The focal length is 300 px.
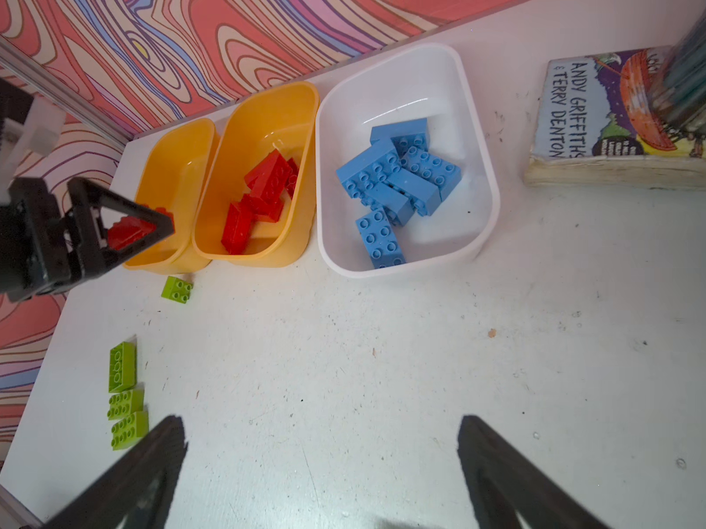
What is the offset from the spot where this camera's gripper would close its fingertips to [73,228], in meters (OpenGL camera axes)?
(-0.176, 0.073, -0.085)

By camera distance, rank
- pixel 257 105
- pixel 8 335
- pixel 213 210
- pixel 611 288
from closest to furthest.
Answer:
pixel 611 288
pixel 213 210
pixel 257 105
pixel 8 335

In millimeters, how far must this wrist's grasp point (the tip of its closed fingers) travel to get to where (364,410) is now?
223

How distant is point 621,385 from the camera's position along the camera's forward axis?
246 millimetres

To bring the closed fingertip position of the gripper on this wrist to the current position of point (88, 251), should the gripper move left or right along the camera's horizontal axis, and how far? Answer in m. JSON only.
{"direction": "left", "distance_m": 0.166}

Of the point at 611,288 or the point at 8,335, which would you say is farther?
the point at 8,335

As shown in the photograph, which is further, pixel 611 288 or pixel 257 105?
pixel 257 105

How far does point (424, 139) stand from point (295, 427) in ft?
1.082

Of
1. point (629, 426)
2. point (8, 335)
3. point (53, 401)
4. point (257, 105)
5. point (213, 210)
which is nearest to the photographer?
point (629, 426)

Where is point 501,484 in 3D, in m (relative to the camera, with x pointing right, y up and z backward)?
(0.037, -0.052, -0.080)

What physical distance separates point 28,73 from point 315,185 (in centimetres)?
71.0

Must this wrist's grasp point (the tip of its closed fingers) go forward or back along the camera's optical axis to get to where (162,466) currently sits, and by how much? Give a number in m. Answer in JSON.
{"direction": "back", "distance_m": 0.018}

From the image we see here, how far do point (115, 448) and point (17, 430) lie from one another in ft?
1.139

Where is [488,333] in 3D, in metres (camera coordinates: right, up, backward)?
(0.119, -0.059, -0.284)

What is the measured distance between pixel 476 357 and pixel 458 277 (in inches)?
2.80

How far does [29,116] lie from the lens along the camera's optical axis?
0.619ft

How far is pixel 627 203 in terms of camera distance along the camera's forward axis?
28.3 cm

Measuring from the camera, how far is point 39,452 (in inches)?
17.57

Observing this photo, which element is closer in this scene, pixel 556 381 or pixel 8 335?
pixel 556 381

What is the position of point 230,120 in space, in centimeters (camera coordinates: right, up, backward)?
(-18.8, 20.5, -42.9)

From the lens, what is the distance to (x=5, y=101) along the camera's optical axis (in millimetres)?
177

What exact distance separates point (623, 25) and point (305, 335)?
0.449m

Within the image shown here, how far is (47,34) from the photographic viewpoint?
19.51 inches

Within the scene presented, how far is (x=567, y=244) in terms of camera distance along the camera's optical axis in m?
0.287

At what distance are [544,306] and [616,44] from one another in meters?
0.267

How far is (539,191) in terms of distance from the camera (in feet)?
1.018

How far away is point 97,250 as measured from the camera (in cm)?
18.4
